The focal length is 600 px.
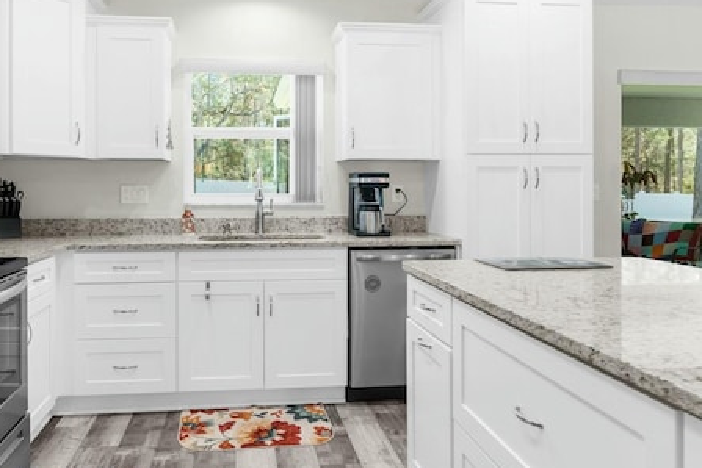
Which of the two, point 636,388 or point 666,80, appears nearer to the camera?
point 636,388

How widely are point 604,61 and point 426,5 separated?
4.32ft

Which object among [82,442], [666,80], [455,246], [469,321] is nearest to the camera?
[469,321]

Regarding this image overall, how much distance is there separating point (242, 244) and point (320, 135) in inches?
44.4

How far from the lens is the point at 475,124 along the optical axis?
11.1 feet

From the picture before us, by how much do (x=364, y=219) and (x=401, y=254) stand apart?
16.6 inches

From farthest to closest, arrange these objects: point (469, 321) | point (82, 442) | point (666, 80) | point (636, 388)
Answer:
point (666, 80) → point (82, 442) → point (469, 321) → point (636, 388)

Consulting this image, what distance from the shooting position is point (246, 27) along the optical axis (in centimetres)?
385

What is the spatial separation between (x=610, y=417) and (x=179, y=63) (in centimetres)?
341

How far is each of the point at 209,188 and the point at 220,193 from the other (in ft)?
0.26

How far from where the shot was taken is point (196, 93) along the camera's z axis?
3.89m

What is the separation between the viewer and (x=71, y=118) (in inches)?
126

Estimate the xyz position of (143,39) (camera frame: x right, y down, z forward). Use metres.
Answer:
(-1.21, -1.13, 3.37)

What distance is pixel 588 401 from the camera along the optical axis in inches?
44.7

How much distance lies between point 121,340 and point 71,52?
5.26ft

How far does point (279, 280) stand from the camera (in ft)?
10.8

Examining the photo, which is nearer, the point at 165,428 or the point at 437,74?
the point at 165,428

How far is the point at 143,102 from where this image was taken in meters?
3.40

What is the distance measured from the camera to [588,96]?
3.53m

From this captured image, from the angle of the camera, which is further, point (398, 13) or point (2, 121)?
point (398, 13)

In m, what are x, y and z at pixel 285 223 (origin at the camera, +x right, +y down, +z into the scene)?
(-0.43, -0.07, 3.93)

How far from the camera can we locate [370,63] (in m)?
3.64

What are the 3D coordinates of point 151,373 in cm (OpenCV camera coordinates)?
(-107, 74, 319)
